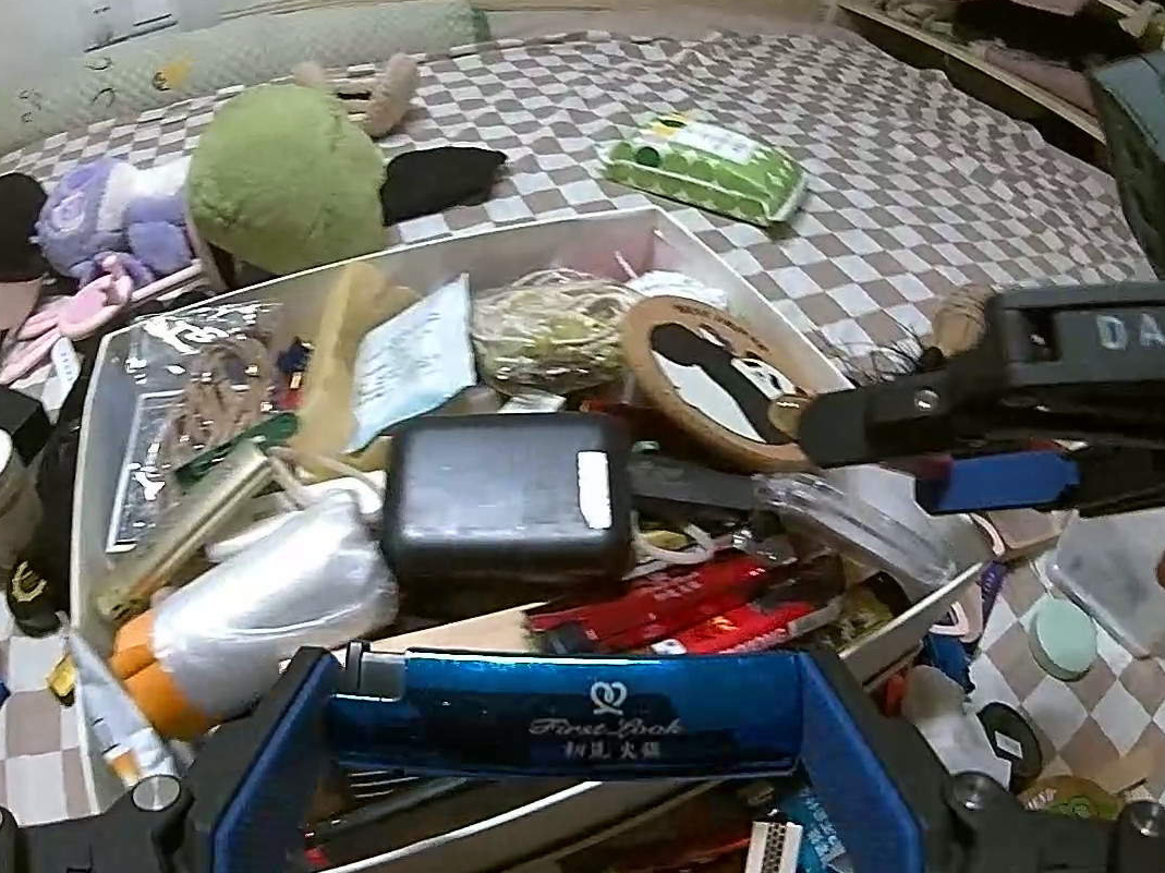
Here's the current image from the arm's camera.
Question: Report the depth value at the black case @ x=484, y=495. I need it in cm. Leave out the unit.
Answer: 20.2

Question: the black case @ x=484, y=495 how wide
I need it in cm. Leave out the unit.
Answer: 7.5

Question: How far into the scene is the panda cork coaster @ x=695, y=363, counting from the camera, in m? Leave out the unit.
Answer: 0.254

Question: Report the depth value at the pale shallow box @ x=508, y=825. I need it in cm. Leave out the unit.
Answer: 15.3

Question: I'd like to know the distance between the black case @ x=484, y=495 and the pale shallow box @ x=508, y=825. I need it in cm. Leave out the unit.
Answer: 9.7

